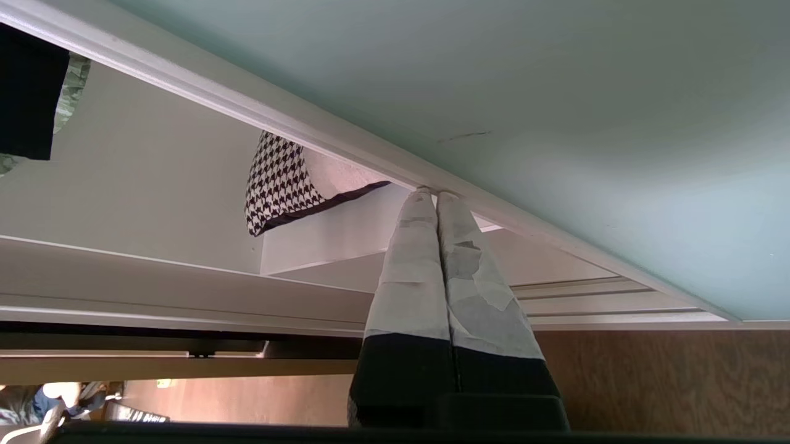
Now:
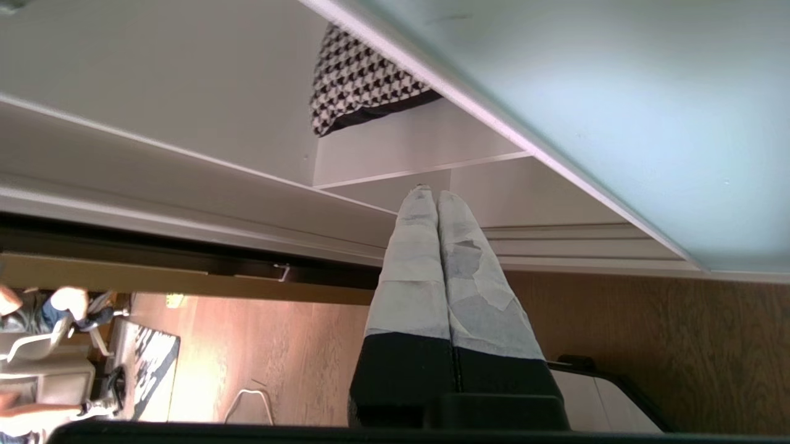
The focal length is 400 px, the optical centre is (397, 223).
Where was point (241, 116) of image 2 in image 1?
[194, 223]
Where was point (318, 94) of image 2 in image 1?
[248, 204]
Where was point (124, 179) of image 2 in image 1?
[93, 284]
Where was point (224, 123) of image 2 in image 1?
[179, 230]
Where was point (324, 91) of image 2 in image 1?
[253, 202]
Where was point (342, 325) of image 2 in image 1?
[316, 394]
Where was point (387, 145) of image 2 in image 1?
[311, 239]
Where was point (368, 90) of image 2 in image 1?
[283, 201]
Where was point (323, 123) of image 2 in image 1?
[256, 226]
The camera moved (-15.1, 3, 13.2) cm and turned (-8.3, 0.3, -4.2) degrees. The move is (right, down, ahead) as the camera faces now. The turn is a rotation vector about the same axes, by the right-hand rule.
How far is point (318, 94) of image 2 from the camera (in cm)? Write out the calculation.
In image 1: (248, 204)
Lens distortion: small
With the camera's turn undone = (248, 204) rotated by (8.3, -0.3, 4.2) degrees = (247, 134)
Parallax in x = 247 - 318 = -71 px
Pixels from centre = 247 - 397 = -150 px
Depth = (focal length * move right - pixels from centre * move ahead) / parallax = (400 * (-15.1) - (-150) * 13.2) / (-71) = (-6040 - (-1980)) / (-71) = -4060 / (-71) = 57.2 cm
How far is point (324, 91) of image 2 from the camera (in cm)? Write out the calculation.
In image 1: (253, 202)
Lens distortion: small
With the camera's turn undone = (253, 202) rotated by (8.3, -0.3, 4.2) degrees = (252, 132)
Parallax in x = 252 - 324 = -72 px
Pixels from centre = 252 - 397 = -145 px
Depth = (focal length * move right - pixels from centre * move ahead) / parallax = (400 * (-15.1) - (-145) * 13.2) / (-72) = (-6040 - (-1914)) / (-72) = -4126 / (-72) = 57.3 cm
